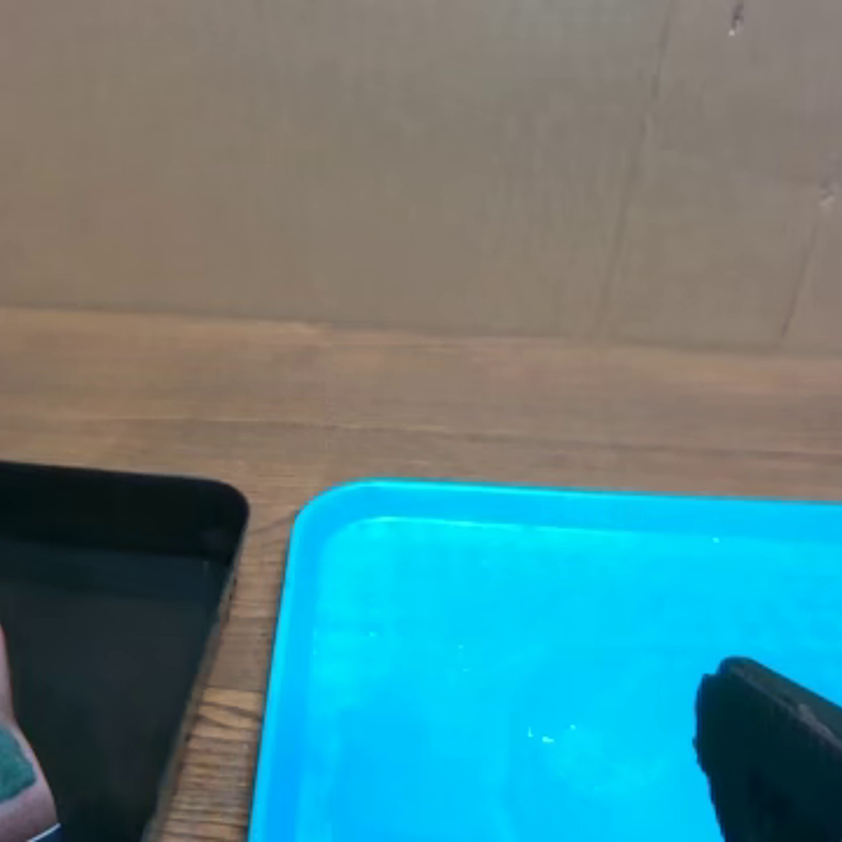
| the narrow black tray at column 52, row 515 lateral offset relative to the gripper | left by 13.6 cm |
| approach-axis distance from the jaw tips to the narrow black tray at column 52, row 515 | 23.8 cm |
